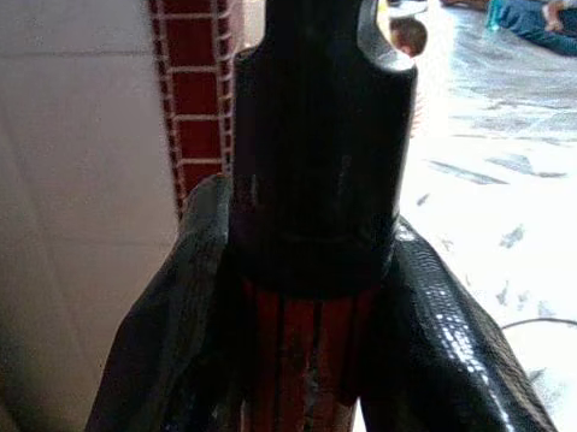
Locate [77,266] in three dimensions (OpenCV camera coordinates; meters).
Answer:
(-0.278, 0.067, 0.629)

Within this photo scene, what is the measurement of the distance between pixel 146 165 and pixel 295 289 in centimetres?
49.6

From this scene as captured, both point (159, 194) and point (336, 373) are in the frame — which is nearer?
point (336, 373)

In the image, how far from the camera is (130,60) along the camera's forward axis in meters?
0.459

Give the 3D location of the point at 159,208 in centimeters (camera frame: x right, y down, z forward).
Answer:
(-15.1, -0.9, 56.1)

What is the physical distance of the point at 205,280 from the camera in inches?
2.44

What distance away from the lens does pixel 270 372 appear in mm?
71

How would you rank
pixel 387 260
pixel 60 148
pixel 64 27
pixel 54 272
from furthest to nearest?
pixel 54 272 → pixel 60 148 → pixel 64 27 → pixel 387 260

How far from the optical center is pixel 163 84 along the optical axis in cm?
46.7

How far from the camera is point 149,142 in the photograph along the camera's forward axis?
1.675ft

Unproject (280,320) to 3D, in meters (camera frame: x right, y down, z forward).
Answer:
(-0.001, 0.014, 0.065)

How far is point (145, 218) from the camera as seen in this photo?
571 millimetres

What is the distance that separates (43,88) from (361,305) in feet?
1.683

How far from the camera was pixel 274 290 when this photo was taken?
2.49 inches

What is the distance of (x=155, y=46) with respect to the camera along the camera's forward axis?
1.463 ft

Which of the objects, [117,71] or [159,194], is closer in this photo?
[117,71]

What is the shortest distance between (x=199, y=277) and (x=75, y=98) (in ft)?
1.611

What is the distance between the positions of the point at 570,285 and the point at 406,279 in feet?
4.569

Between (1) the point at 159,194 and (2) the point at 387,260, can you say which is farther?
(1) the point at 159,194

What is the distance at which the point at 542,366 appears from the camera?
3.518 ft

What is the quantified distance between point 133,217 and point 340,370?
0.538 metres

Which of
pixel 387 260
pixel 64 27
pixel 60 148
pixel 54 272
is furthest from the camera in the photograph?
pixel 54 272
